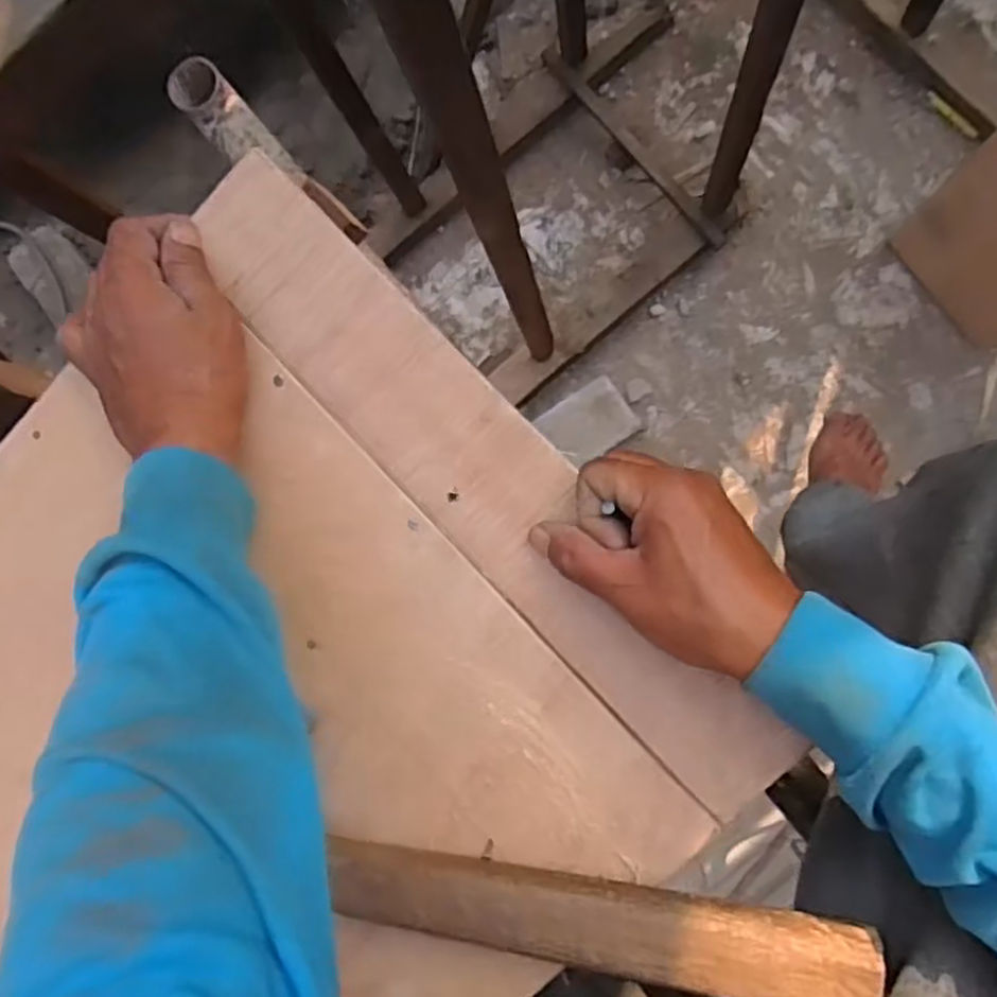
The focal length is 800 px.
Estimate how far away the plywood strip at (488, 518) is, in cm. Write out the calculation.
Opposite edges: (213, 193), (775, 779)
Real size ≈ 40.2 cm
Size in the image = √((775 − 213)² + (779 − 193)²) = 812 px
Distance = focal length × real size / size in the image = 800 × 40.2 / 812 = 39.6 cm
